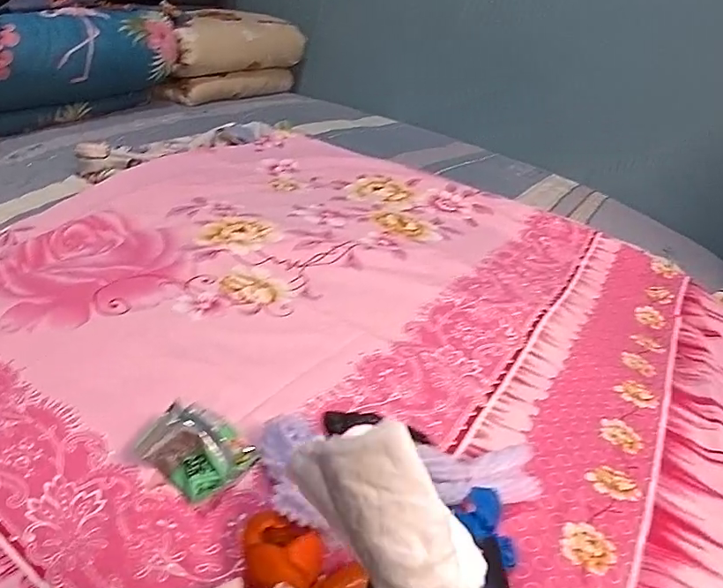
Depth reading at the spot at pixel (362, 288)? The spot at pixel (362, 288) sits about 68.4 cm away.
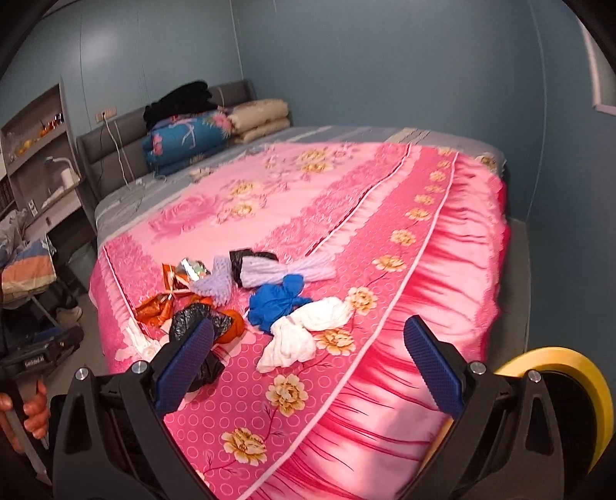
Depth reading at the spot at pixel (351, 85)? The spot at pixel (351, 85) sits about 146.0 cm away.
